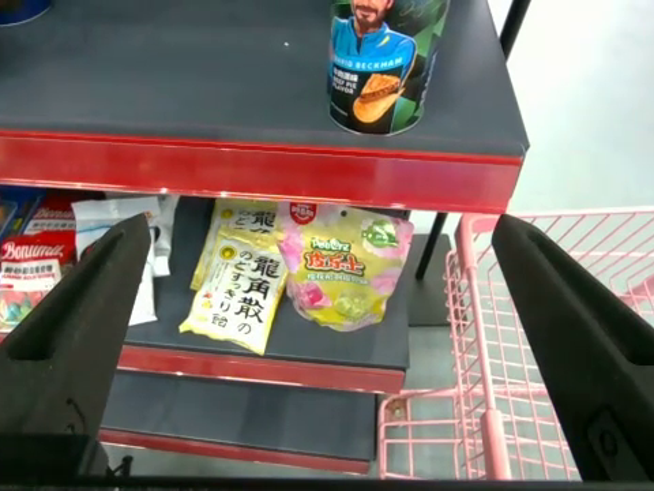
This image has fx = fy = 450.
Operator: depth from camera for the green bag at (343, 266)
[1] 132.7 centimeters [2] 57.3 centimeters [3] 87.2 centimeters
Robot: 2
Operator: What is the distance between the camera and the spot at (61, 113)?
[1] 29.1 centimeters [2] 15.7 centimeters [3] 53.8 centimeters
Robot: 1
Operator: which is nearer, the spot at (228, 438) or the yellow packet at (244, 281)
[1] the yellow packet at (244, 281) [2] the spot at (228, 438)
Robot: 1
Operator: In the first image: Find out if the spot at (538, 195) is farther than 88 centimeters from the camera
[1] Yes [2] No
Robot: 1
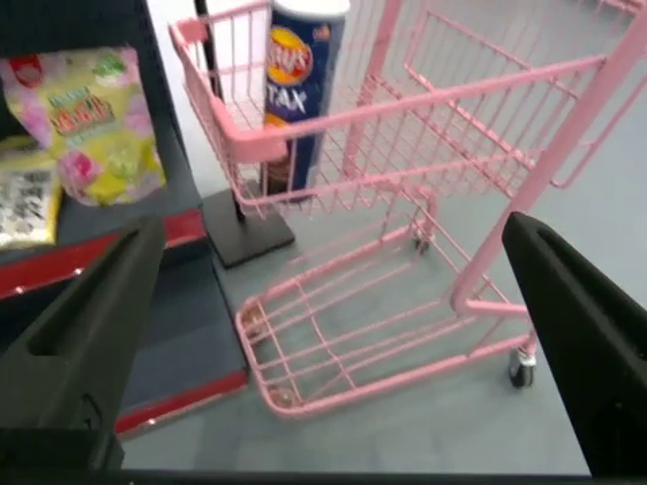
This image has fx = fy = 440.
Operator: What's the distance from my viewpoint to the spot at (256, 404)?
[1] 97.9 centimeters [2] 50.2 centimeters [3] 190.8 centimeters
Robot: 1
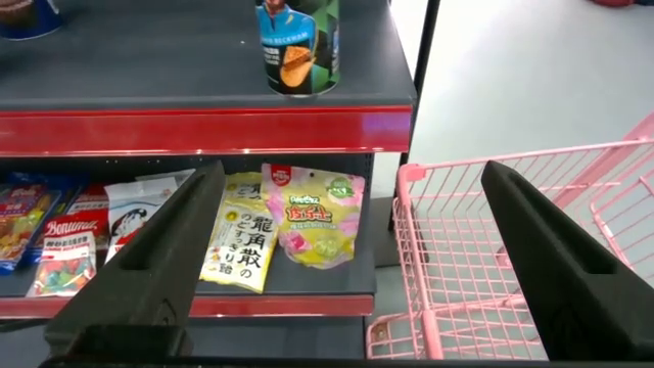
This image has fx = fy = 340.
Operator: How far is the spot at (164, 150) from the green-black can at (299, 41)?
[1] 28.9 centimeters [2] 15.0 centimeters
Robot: 2
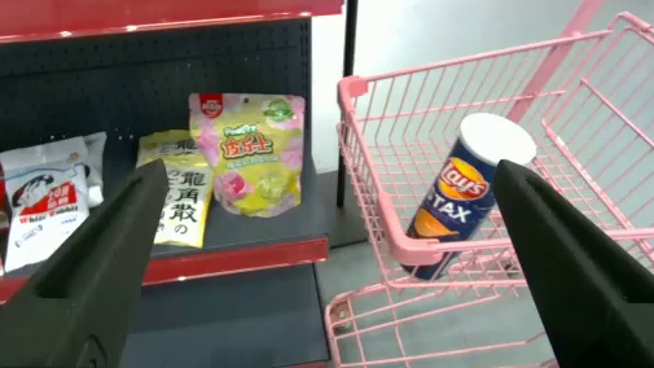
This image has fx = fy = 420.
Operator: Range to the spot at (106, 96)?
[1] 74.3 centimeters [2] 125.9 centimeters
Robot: 1
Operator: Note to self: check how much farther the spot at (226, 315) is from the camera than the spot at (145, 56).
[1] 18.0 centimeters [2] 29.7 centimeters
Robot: 2
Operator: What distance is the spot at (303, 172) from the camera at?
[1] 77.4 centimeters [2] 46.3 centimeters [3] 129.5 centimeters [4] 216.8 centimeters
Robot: 1
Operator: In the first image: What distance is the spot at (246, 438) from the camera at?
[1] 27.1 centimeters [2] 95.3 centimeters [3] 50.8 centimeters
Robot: 2
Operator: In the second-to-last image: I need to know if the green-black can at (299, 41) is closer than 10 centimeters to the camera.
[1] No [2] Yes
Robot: 1
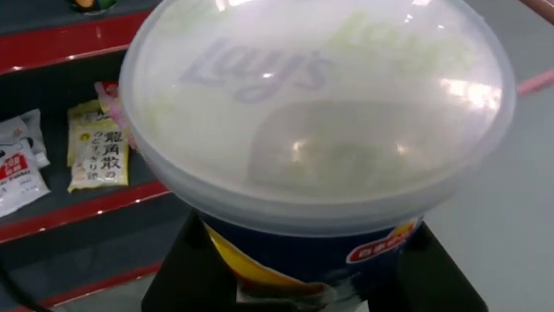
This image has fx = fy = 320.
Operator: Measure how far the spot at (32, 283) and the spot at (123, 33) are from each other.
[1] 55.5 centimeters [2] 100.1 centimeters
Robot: 2
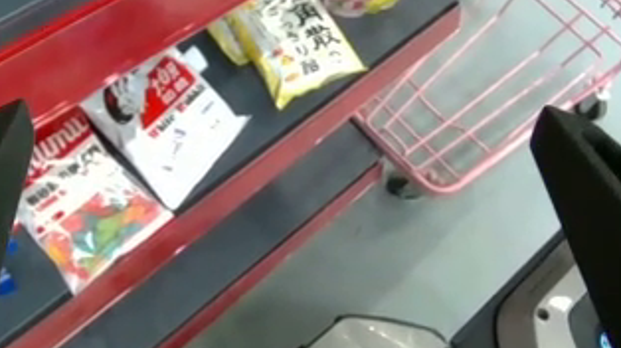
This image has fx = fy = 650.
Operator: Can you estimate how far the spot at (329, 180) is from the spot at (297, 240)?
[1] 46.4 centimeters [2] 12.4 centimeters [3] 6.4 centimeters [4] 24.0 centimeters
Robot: 2
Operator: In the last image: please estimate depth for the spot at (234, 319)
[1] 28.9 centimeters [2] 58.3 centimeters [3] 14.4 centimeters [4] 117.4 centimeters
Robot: 4
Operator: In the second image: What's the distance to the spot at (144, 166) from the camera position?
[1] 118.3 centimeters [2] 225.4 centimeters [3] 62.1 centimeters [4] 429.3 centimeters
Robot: 3
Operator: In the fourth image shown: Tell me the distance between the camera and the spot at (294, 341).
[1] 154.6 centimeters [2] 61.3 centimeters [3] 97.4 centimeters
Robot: 3
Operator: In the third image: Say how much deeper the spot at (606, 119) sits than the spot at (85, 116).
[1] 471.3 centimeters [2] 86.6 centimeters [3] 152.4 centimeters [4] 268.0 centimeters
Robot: 3
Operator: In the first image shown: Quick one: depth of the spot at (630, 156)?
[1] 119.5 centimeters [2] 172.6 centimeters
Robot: 2
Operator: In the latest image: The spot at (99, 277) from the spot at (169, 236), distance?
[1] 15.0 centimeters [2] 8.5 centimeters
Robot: 2
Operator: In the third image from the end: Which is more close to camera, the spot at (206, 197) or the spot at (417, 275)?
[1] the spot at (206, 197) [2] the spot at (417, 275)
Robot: 2
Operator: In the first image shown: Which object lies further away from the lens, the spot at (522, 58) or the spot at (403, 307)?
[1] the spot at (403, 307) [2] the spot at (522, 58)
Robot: 2
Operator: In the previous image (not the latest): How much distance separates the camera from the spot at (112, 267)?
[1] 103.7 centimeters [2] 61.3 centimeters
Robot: 1
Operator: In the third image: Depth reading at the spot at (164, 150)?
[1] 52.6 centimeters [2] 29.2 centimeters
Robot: 2
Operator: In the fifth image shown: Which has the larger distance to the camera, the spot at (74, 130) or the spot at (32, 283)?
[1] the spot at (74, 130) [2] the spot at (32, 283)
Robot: 2
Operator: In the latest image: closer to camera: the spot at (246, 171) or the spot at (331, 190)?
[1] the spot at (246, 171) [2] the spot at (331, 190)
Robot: 1
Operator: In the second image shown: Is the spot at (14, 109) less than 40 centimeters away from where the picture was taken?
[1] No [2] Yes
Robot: 1
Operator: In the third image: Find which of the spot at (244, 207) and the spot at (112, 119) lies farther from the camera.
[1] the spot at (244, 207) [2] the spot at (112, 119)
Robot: 1
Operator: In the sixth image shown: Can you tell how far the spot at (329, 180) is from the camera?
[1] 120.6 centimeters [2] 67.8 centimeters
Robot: 1
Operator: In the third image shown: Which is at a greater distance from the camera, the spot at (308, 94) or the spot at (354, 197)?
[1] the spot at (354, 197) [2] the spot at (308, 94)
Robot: 1
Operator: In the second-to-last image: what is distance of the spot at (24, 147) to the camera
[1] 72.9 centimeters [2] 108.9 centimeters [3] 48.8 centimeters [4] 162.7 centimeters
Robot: 1
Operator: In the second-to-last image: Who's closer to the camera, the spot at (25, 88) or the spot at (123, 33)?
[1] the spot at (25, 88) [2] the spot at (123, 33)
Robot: 2
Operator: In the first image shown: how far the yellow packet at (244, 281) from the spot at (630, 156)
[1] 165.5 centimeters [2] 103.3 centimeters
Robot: 1
